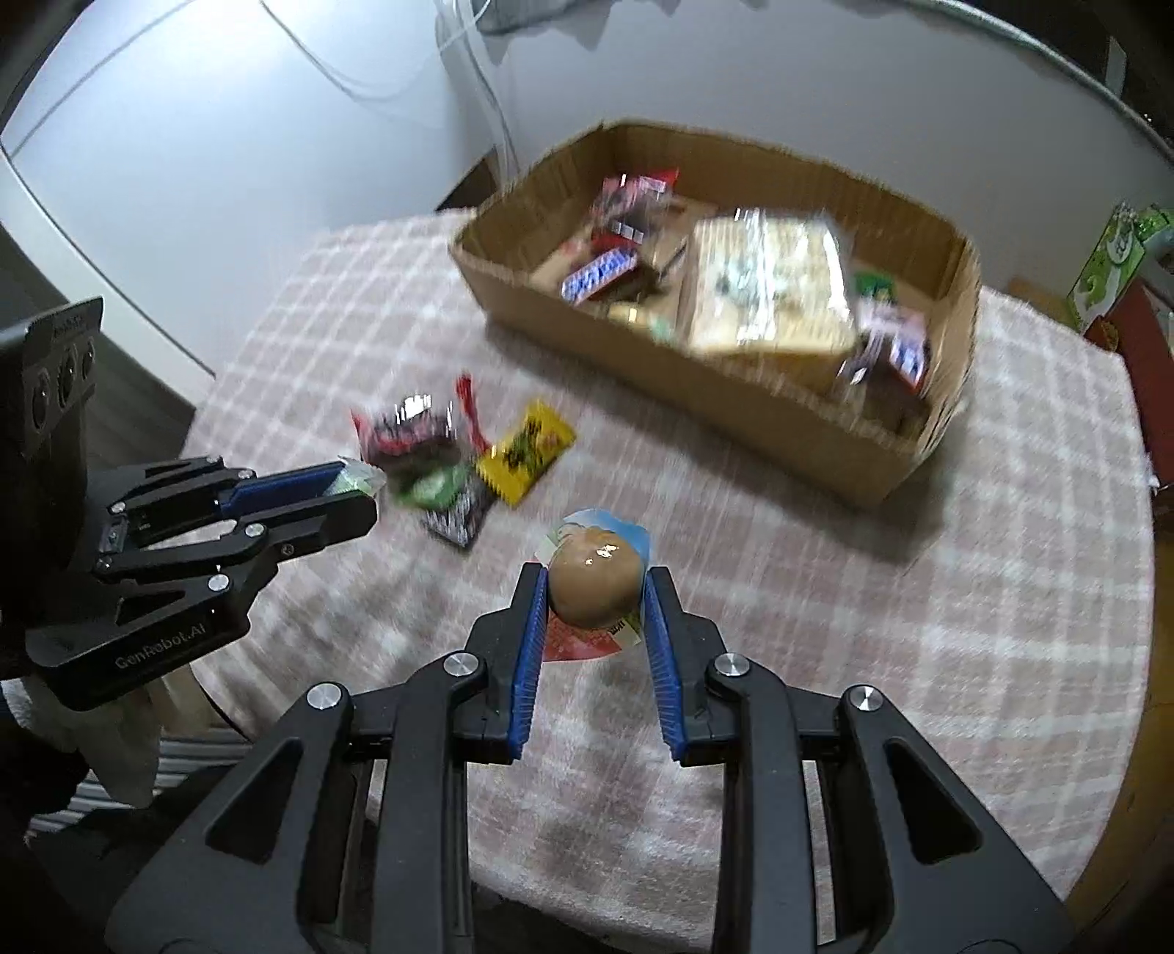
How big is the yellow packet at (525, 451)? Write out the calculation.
True span: about 4.7 cm
Edge pixels: (492, 488), (558, 415)
Span in pixels = sqrt((558 - 492)^2 + (488 - 415)^2) = 98 px
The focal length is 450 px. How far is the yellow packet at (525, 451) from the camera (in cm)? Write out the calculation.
Distance = focal length * true span / span in pixels = 450 * 4.7 / 98 = 21.6 cm
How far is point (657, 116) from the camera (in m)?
0.534
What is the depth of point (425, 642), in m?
0.193
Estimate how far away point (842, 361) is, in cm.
16.9
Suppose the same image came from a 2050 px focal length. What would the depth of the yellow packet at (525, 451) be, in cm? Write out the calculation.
Distance = focal length * true span / span in pixels = 2050 * 4.7 / 98 = 98.3 cm
